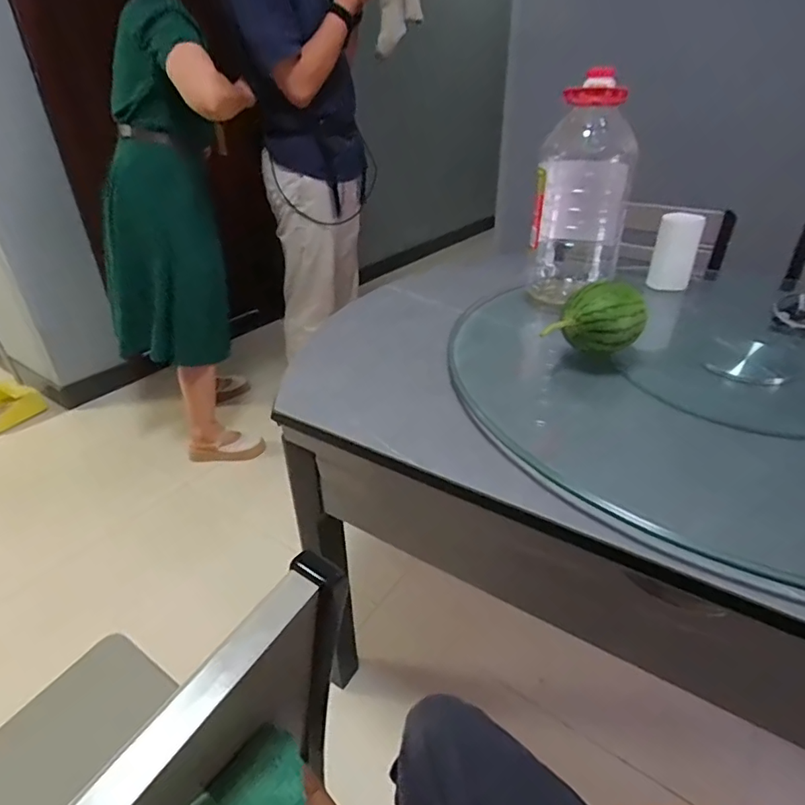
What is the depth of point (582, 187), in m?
0.797
